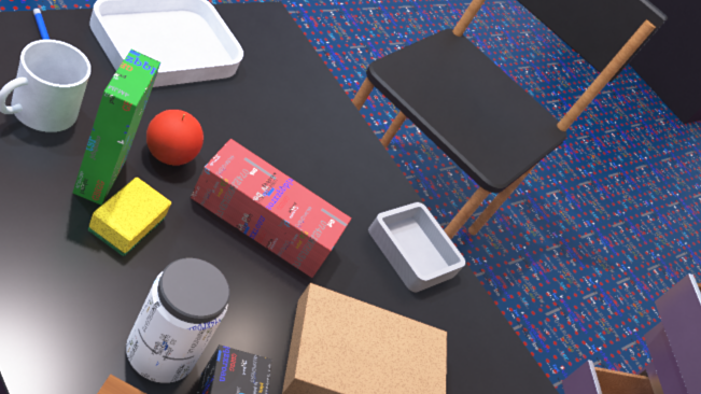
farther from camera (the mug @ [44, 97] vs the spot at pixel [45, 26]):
The spot at pixel [45, 26]
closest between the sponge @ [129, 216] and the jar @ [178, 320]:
The jar
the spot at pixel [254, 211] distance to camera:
44.3 in
